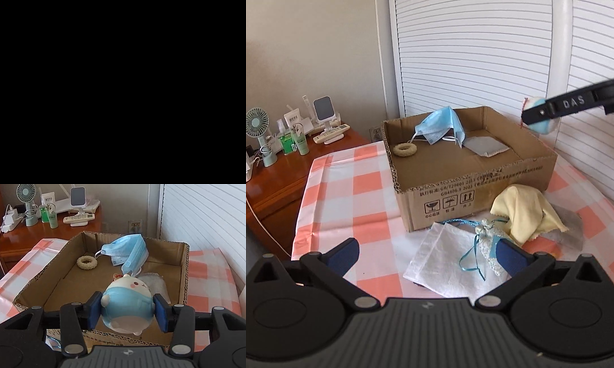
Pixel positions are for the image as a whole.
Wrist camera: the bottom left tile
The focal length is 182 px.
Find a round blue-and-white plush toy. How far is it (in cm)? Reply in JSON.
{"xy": [128, 304], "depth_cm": 12.2}
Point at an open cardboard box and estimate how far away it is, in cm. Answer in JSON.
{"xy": [41, 282], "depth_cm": 30.6}
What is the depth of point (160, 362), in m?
0.049
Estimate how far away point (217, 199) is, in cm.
46.6
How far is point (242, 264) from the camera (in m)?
0.388
